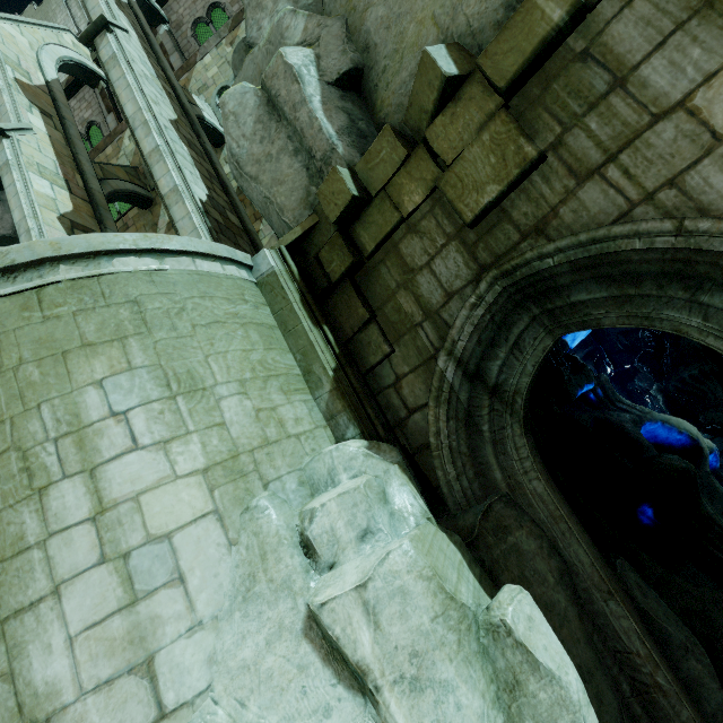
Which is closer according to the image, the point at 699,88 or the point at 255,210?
the point at 699,88

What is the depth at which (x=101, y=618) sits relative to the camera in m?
2.71

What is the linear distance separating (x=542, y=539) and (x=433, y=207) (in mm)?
4219

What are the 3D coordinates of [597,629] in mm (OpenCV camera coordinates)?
(2746, 3128, 4215)

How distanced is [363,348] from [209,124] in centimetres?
1351

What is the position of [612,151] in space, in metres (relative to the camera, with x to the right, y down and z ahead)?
(2.30, -1.91, 3.30)

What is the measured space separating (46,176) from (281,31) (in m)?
9.14

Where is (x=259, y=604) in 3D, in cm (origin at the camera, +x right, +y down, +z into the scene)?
(-83, 197, 293)

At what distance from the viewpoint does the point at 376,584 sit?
9.08 ft

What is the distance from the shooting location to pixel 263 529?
3.21m

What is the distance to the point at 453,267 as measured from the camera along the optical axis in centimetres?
438

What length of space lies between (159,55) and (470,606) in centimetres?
1675

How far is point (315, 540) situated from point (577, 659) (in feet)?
10.5

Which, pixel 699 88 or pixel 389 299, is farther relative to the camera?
pixel 389 299

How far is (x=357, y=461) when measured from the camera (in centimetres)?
396

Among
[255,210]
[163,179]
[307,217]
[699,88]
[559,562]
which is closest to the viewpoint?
[699,88]

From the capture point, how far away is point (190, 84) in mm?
16000

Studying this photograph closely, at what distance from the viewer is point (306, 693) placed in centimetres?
266

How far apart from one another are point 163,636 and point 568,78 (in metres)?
5.95

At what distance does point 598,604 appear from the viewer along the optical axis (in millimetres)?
4250

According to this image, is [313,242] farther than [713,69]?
Yes

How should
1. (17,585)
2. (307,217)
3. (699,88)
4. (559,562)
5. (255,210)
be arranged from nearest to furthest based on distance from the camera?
1. (17,585)
2. (699,88)
3. (559,562)
4. (307,217)
5. (255,210)

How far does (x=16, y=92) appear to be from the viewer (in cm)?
1163
